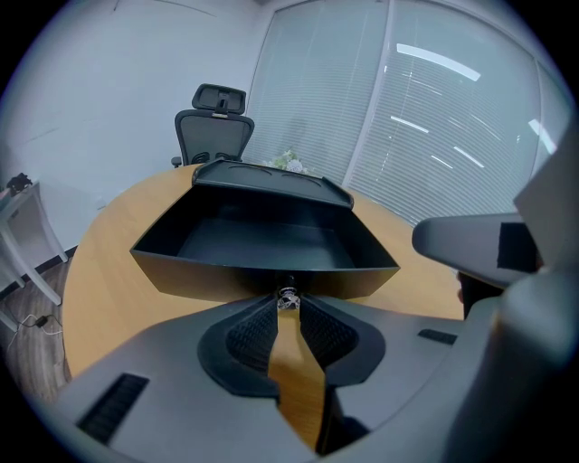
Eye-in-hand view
(1) Estimate the distance from the camera to the surface at (303, 296). Tell me briefly.
Solution: I'd say 0.095 metres.
(2) Could you estimate how far the small shiny knob at (288, 299) is from the camera? Tell me briefly.
Solution: Around 0.100 metres.
(3) What is the direct line distance between the small shiny knob at (288, 299) and the surface at (286, 125)? Tell me briefly.
Solution: Around 1.171 metres.
(4) i need the depth for the surface at (357, 243)
Tell me briefly.
Solution: Approximately 0.173 metres.
(5) Estimate the distance from the camera to the surface at (238, 143). Tell me briefly.
Solution: Looks like 0.868 metres.
